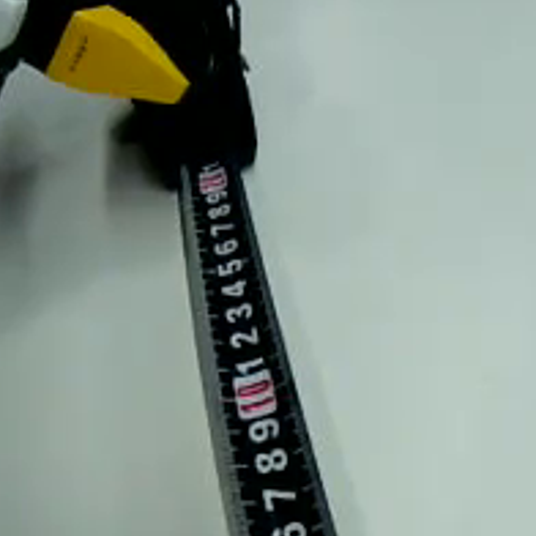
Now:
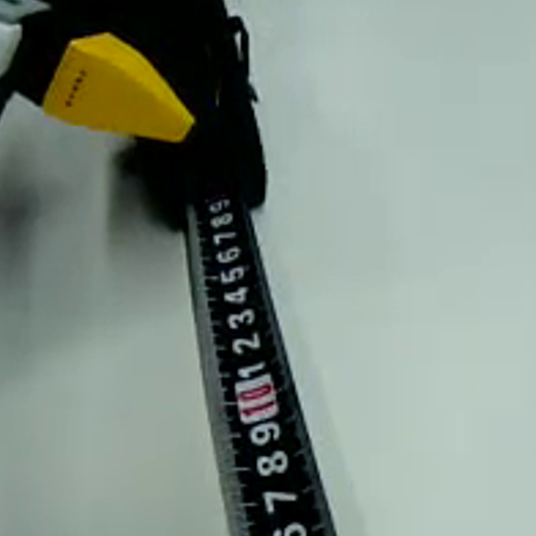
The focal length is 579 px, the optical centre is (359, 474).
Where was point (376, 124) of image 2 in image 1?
[364, 93]
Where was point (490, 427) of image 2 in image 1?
[474, 365]
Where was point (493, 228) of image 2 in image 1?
[477, 185]
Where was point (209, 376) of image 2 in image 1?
[203, 322]
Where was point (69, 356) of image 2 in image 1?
[68, 311]
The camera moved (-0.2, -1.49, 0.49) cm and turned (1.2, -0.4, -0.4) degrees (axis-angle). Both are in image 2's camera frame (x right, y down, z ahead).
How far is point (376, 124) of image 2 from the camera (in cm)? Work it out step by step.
Same point in image 1: (364, 93)
Lens distortion: too large to triangulate
Depth by eye ≈ 22.2 cm
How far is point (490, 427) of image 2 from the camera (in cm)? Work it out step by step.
Same point in image 1: (474, 365)
Lens distortion: small
Corrected for the turn = (474, 365) rotated by (-1.2, 0.4, 0.4) degrees = (478, 378)
Parallax in y = 378 - 427 = -49 px
Pixels from centre = 378 - 474 = -96 px
Depth = (focal length * move down - pixels from centre * move ahead) / parallax = (579 * (-1.49) - (-96) * 0.49) / (-49) = (-862.71 - (-47.04)) / (-49) = -815.67 / (-49) = 16.6 cm
